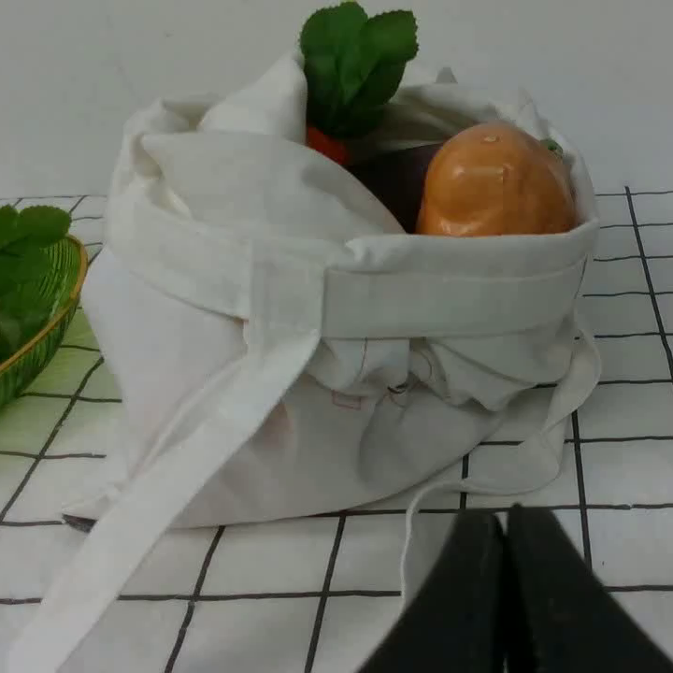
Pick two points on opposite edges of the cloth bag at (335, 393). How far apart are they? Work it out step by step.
Real size ≈ 18.9 cm
Endpoints: (100, 345), (562, 440)
Size in the image = √((562 - 100)² + (440 - 345)²) = 472 px
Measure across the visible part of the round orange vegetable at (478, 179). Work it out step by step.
Real size ≈ 5.3 cm
Endpoints: (426, 181), (568, 176)
Size in the image = √((568 - 426)² + (181 - 176)²) = 142 px
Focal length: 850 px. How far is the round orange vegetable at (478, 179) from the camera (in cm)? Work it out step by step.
Distance from the camera = focal length · real size / size in the image = 850 · 5.3 / 142 = 31.7 cm
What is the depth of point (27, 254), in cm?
46.5
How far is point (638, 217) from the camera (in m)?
0.55
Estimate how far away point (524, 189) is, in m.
0.30
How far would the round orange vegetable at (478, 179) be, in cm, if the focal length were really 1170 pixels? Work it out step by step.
Distance from the camera = focal length · real size / size in the image = 1170 · 5.3 / 142 = 43.7 cm
